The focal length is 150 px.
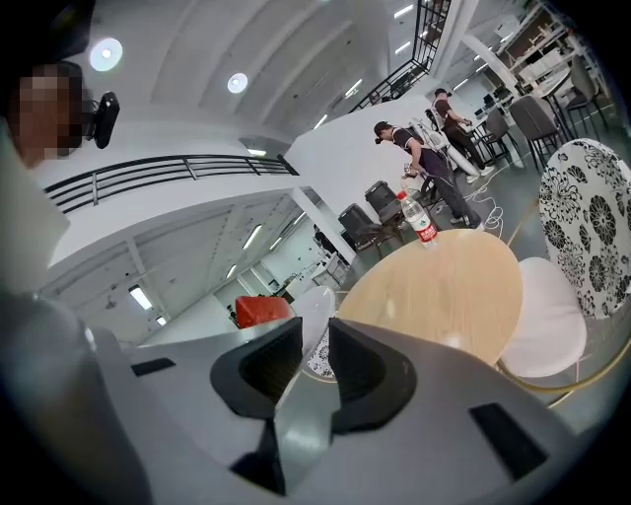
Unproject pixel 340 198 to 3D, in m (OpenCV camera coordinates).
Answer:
(0.655, -1.239, 3.679)

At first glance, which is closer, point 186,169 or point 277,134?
point 186,169

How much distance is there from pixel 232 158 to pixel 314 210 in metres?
2.184

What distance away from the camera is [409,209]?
0.416m

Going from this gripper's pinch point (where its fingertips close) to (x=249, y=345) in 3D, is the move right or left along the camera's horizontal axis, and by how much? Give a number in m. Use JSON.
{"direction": "left", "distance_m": 0.026}

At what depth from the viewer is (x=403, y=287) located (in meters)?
0.397

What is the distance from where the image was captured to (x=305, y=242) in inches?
212.42

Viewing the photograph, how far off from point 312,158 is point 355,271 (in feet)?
10.164

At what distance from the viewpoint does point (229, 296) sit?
529.9 centimetres

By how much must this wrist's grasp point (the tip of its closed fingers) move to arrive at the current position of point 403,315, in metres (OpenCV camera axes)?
(0.226, 0.115, 0.211)

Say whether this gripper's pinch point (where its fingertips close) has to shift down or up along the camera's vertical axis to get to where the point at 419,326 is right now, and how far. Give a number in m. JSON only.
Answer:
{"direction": "down", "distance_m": 0.117}

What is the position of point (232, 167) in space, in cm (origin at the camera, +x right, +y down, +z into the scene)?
(-166.3, -160.8, 256.2)

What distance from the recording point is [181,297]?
351.4 centimetres

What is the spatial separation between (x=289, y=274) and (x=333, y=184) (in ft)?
12.002

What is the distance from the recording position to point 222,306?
16.378 feet

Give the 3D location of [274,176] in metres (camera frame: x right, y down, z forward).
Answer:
(-0.917, -1.615, 3.136)

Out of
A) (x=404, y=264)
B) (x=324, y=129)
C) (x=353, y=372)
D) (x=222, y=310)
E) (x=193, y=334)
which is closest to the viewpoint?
(x=353, y=372)

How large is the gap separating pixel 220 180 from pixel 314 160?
252.6 cm

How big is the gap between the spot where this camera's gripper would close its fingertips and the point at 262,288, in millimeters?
6071

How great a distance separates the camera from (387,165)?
2862 mm

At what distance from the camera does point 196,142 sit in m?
2.256

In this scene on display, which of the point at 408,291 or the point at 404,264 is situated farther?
the point at 404,264

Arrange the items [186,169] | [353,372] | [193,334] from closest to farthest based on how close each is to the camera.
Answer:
[353,372]
[186,169]
[193,334]

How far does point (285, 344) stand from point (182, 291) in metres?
5.142

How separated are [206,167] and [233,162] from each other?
633 millimetres

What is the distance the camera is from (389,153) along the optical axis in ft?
9.037

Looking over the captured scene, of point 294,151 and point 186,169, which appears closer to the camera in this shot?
point 186,169
